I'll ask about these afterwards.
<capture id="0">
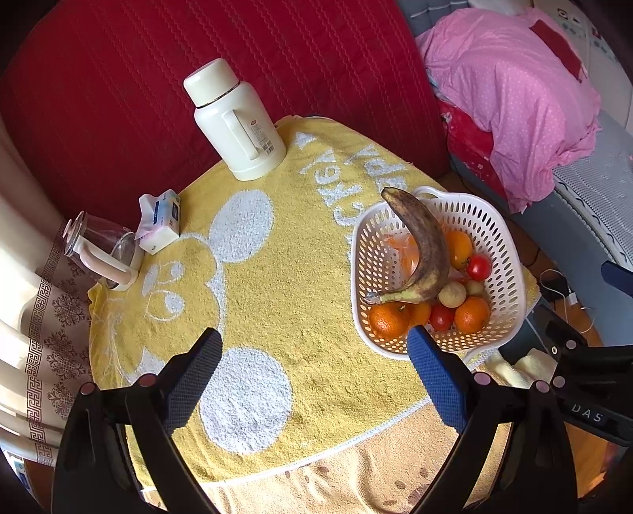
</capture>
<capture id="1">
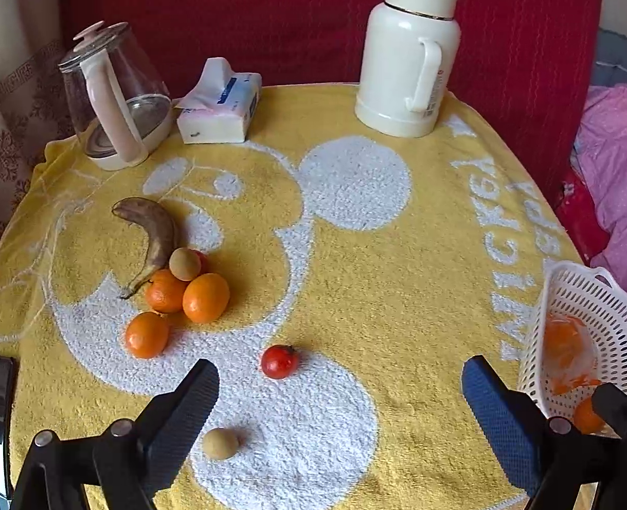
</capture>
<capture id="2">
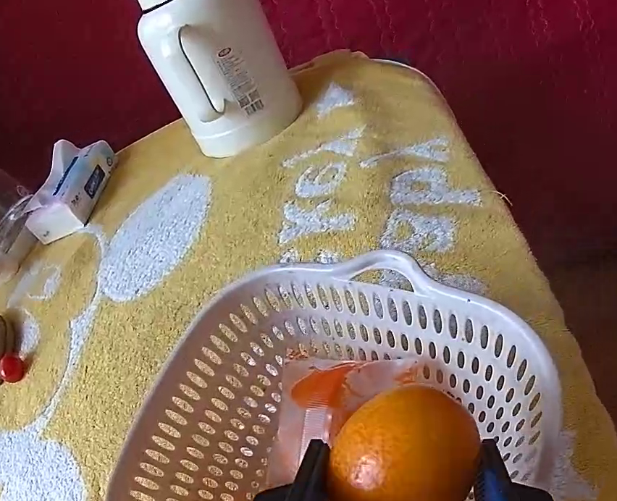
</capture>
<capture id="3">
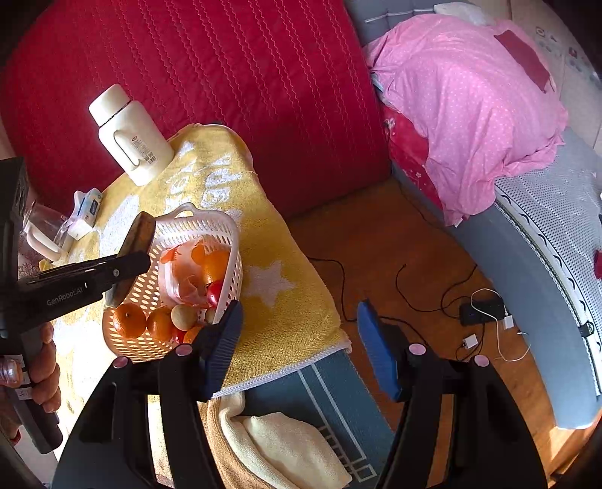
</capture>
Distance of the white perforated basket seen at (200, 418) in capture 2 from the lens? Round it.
I'd say 8 in.
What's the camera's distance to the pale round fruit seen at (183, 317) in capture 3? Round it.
Depth: 8 in.
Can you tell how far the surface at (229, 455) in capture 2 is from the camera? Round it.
Estimated at 8 in.
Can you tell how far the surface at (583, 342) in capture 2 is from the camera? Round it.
Its depth is about 34 in.
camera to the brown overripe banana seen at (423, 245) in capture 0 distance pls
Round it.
About 8 in from the camera.
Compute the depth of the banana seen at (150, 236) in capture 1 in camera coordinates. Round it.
About 12 in.
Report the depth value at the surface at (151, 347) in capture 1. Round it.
Estimated at 9 in.
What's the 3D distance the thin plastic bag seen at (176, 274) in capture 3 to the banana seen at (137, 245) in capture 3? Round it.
Estimated: 2 in.
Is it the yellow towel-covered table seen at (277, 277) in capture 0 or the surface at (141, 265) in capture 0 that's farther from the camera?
the surface at (141, 265) in capture 0
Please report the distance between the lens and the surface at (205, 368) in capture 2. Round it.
Its depth is about 8 in.
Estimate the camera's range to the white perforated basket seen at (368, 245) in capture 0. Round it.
10 in from the camera.
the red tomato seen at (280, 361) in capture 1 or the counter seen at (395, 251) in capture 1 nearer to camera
the red tomato
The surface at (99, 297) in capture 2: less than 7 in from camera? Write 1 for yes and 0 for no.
0
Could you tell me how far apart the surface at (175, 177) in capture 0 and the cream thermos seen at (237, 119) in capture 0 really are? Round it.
That's roughly 26 in.
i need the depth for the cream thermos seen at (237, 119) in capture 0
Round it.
13 in.
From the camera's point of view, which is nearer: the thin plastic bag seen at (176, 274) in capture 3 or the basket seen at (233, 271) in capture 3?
The basket is closer.
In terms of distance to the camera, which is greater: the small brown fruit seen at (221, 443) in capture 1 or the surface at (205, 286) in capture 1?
That would be the surface at (205, 286) in capture 1.
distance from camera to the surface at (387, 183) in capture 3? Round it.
Somewhere near 46 in.
